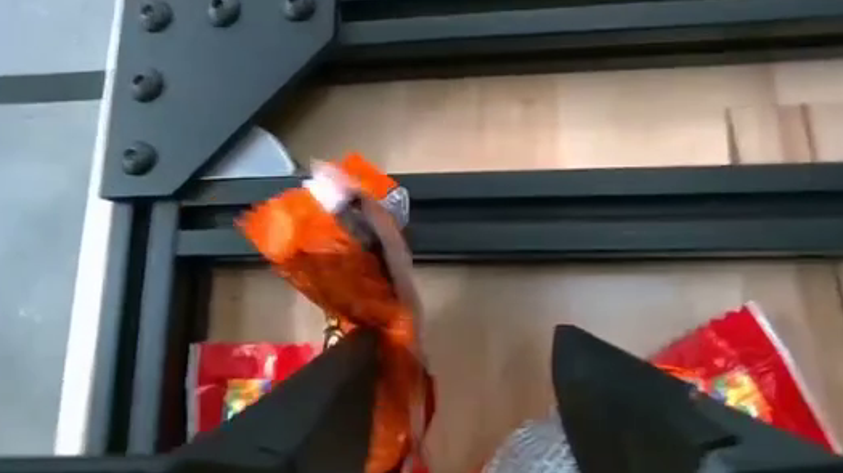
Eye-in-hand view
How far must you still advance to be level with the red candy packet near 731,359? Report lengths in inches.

0.4 in.

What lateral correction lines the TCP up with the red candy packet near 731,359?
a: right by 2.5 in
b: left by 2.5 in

a

